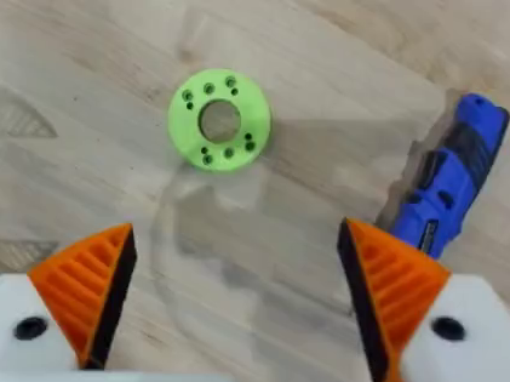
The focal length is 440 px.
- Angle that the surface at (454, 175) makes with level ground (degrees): 15 degrees
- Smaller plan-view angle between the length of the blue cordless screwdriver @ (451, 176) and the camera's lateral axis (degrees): 64 degrees
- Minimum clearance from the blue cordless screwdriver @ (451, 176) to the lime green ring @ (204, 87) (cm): 12.8 cm
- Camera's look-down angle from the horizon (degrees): 83 degrees
